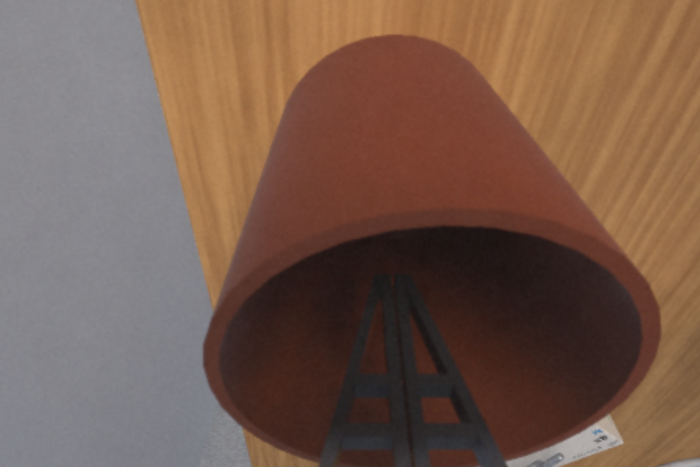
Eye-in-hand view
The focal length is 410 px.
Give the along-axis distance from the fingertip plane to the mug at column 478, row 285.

about 2.6 cm

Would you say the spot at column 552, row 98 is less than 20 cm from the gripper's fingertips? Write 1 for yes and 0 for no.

1

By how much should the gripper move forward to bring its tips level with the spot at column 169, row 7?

about 7.4 cm

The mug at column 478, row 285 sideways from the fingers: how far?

right: 3.4 cm

